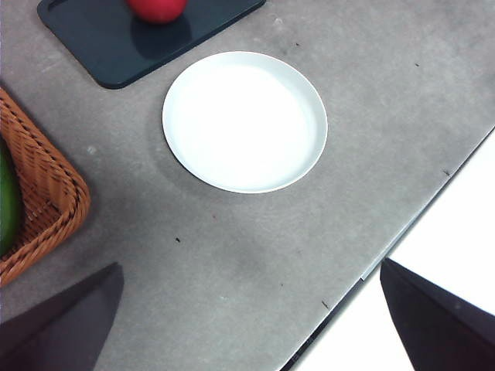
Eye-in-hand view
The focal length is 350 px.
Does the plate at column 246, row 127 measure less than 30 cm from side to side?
Yes.
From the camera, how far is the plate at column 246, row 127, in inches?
~16.3 in.
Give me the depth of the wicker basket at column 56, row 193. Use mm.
~326 mm.
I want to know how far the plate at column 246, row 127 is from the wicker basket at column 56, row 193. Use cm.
~20.8 cm.
